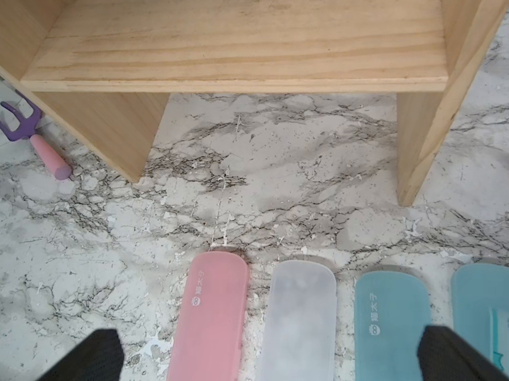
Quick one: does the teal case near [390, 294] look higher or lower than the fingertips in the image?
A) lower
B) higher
B
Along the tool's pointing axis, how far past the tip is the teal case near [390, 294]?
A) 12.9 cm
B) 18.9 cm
B
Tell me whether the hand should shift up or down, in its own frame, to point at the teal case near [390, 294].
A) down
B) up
A
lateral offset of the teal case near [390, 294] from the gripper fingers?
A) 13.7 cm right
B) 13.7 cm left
A
